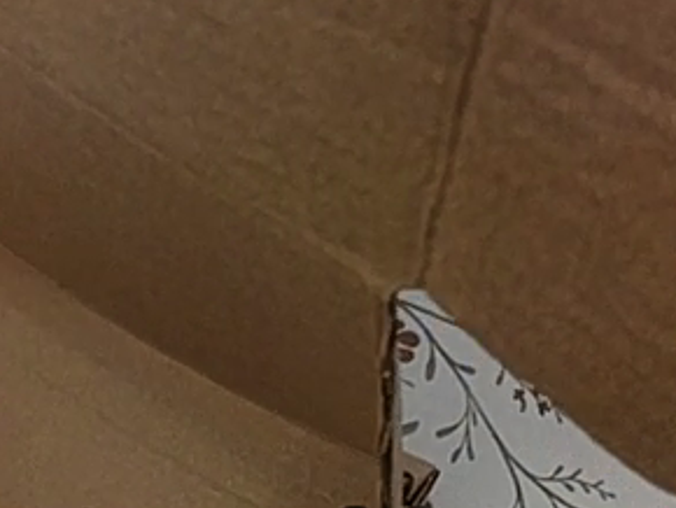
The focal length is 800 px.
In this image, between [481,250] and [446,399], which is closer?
[481,250]

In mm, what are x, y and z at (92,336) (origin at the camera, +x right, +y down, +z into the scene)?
(-73, 26, 230)

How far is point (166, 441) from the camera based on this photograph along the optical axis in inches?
8.79

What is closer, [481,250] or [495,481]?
[481,250]

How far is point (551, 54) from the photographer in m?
0.061

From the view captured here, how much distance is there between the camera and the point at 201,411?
0.223 metres

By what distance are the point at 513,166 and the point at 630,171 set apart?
11 mm

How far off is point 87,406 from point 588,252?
0.621 feet

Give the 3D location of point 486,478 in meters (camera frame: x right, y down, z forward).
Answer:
(0.044, 0.069, 0.233)

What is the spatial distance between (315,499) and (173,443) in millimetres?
44

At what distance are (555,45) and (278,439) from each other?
17.6cm

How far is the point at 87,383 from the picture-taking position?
0.228m

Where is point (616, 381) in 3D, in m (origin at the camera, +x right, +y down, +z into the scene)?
(0.029, 0.014, 0.081)

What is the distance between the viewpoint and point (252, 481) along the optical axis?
0.715ft

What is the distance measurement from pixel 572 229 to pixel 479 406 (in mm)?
178

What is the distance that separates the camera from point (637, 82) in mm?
58

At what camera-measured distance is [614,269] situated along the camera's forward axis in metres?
0.072

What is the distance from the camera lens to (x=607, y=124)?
0.204ft

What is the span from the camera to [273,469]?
0.713ft

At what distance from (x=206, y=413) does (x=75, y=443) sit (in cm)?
4.3
